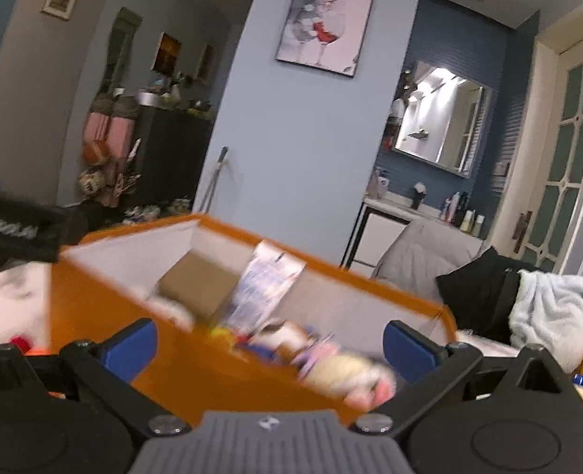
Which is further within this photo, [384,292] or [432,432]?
[384,292]

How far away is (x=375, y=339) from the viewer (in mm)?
354

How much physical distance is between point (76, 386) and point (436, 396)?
0.091 meters

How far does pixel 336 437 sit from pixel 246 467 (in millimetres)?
16

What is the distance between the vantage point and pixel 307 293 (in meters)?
0.373

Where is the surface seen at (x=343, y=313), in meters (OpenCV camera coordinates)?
(0.056, 0.081, 0.365)

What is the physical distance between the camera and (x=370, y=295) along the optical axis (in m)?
0.362

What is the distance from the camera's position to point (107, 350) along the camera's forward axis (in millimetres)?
91

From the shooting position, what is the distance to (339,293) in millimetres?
368

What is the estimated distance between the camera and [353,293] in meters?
0.365

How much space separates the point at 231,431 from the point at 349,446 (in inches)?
0.81

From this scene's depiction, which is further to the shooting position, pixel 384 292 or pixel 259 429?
pixel 384 292

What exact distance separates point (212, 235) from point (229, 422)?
358mm

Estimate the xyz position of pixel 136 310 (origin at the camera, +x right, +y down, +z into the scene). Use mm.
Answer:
(-93, 44, 193)

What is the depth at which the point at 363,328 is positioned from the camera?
1.176ft

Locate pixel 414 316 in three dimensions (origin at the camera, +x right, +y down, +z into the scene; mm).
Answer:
(132, 84, 352)

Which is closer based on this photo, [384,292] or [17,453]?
[17,453]

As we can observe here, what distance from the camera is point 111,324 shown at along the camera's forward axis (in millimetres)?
198

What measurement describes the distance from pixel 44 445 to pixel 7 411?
1.5 cm

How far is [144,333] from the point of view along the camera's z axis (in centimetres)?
11.1
